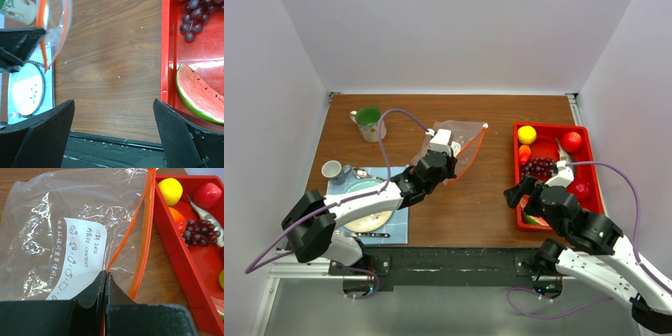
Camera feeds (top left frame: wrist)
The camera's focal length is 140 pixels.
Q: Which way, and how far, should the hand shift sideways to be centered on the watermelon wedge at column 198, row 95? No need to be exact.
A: For the watermelon wedge at column 198, row 95: 15 cm right.
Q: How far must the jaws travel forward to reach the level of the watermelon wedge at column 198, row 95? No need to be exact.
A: 7 cm ahead.
